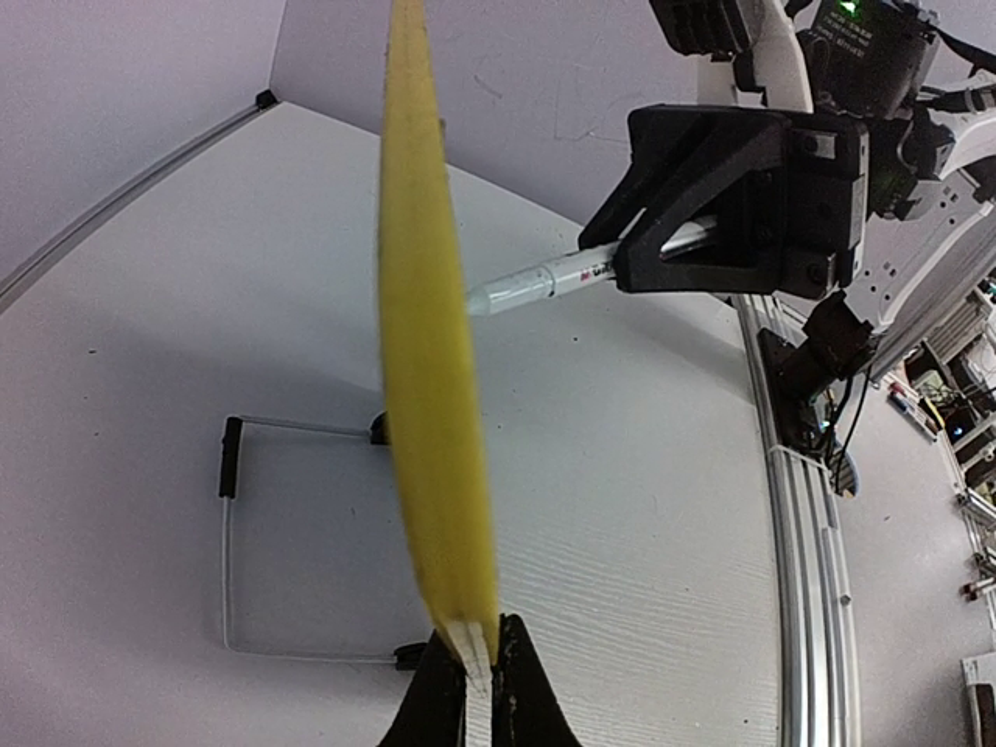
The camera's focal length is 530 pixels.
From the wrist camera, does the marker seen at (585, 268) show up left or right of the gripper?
Right
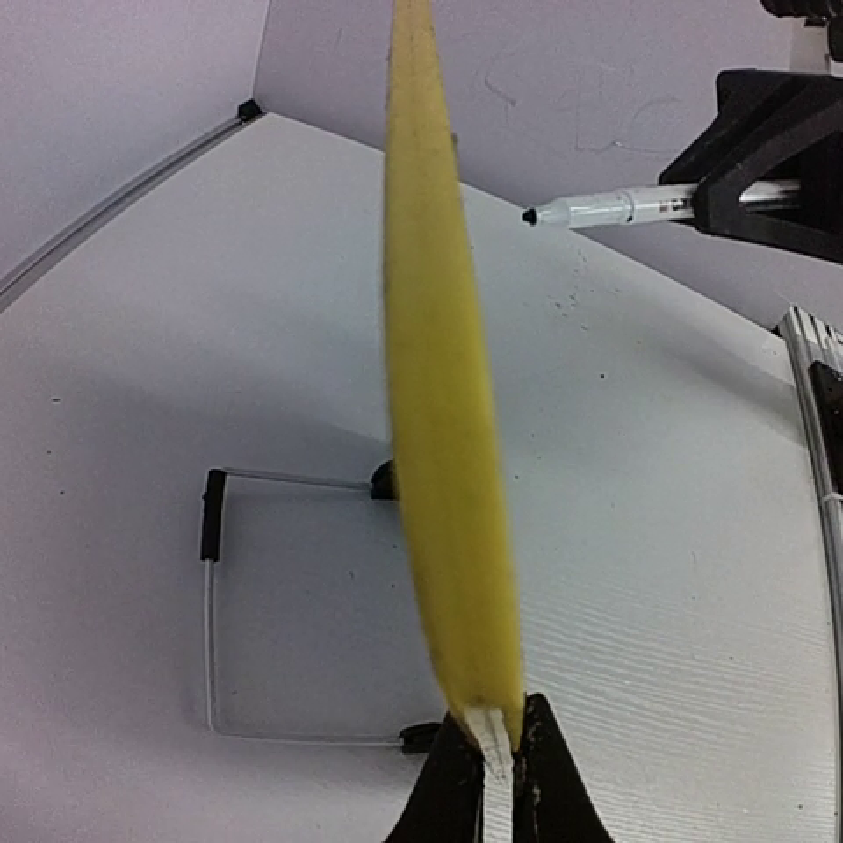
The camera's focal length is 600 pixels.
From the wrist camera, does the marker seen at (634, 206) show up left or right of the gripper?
Right
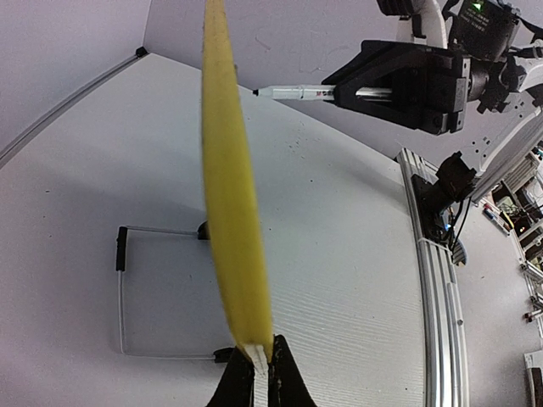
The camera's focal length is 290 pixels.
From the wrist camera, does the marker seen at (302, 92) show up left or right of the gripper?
Right
